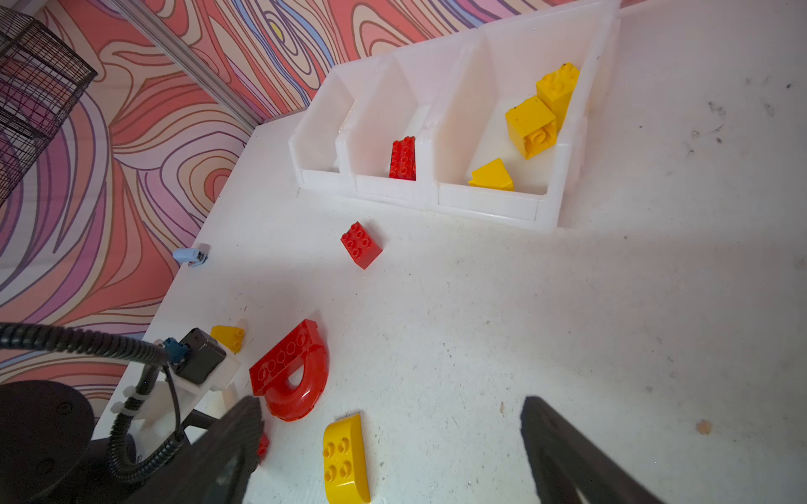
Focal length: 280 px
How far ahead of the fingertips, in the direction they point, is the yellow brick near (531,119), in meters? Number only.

0.235

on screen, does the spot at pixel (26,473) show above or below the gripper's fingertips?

below

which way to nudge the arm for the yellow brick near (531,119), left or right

right

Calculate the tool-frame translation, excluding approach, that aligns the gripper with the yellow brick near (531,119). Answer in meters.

right 0.134, up 0.072

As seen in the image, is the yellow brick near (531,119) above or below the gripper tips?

above

